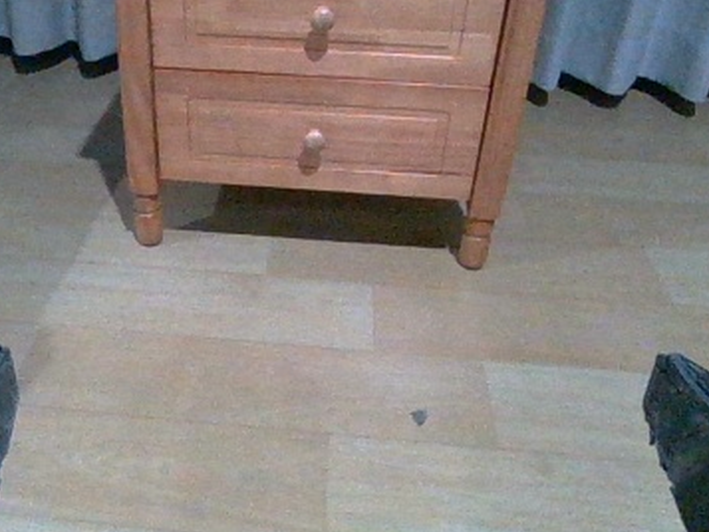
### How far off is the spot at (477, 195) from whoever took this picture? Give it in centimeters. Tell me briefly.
It's 92.3 cm away.

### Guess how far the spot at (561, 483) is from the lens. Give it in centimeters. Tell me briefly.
I'd estimate 74.6 cm.

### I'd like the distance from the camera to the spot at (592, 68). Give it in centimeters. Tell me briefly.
I'd estimate 136.9 cm.

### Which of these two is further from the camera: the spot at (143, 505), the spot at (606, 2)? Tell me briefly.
Probably the spot at (606, 2).

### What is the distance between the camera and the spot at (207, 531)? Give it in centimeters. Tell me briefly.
The depth is 66.4 cm.

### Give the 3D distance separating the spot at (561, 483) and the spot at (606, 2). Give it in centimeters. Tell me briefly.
Estimated: 85.5 cm.

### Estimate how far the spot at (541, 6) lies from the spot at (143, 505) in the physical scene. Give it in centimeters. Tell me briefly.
I get 60.3 cm.

